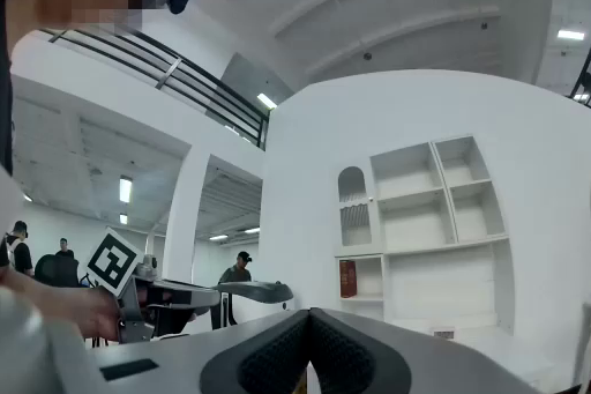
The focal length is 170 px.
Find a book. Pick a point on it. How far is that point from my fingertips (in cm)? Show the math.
Where the fingertips would meet: at (301, 305), depth ≈ 10.7 cm
Book: at (349, 277), depth ≈ 102.4 cm
Ahead = object depth - fingertip depth = 102.4 - 10.7 = 91.7 cm
Right of the fingertips ≈ 23.3 cm
Down from the fingertips ≈ 27.6 cm
Distance = sqrt(ahead^2 + right^2 + down^2) = sqrt(91.7^2 + 23.3^2 + 27.6^2) = 98.6 cm
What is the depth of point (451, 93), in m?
1.058
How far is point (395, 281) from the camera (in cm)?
109.0
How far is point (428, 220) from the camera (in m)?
1.037
